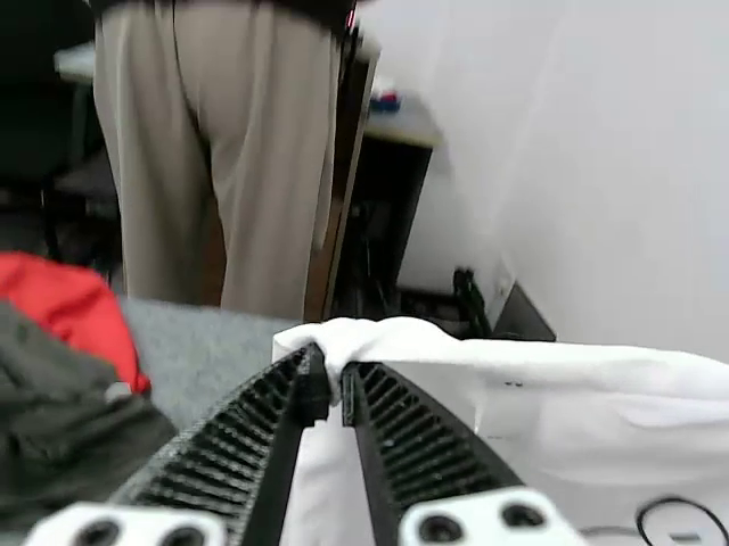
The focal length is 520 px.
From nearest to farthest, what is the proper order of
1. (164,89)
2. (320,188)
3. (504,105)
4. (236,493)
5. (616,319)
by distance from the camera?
(236,493)
(164,89)
(320,188)
(616,319)
(504,105)

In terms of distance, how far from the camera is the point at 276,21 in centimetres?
61.4

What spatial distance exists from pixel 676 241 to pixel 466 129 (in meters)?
0.675

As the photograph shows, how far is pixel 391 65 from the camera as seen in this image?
1.392 metres

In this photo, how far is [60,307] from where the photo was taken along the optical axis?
51.4cm

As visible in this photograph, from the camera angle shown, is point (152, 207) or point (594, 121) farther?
point (594, 121)

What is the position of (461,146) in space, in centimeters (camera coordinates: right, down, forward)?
(30.6, -33.4, 142.2)

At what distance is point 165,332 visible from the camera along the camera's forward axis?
0.589m

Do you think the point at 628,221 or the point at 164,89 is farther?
the point at 628,221

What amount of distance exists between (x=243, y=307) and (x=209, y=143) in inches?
10.05

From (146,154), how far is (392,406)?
0.661 m

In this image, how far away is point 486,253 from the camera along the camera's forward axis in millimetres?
1524

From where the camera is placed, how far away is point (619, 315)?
965 millimetres

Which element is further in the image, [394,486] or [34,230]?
[34,230]

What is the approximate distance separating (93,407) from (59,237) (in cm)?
176.4

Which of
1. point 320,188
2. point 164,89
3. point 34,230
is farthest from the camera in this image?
point 34,230

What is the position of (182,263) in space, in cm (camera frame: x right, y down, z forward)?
(-25.3, -0.7, 78.1)

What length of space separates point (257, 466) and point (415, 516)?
0.097ft

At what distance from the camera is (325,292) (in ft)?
3.623

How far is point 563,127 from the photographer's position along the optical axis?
1207 mm

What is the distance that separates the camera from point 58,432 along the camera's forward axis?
14.54 inches

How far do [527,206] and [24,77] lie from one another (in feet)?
5.235

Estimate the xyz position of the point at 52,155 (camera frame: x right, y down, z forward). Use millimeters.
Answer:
(-976, -370, 1707)
